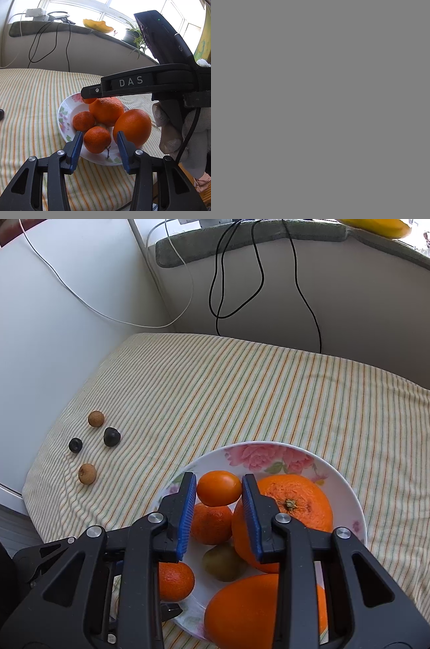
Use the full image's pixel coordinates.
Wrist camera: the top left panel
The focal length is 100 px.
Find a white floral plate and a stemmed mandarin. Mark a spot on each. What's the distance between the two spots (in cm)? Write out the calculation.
White floral plate: at (65, 116), depth ~ 16.7 cm
Stemmed mandarin: at (96, 142), depth ~ 12.4 cm
Difference in the image plane ~ 6.3 cm
Depth difference = 16.7 - 12.4 = 4.3 cm
Distance = sqrt(difference in the image plane**2 + depth difference**2) = sqrt(6.3**2 + 4.3**2) = 7.6 cm
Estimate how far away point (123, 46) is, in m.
0.48
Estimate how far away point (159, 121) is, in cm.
9.3
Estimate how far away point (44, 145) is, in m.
0.14
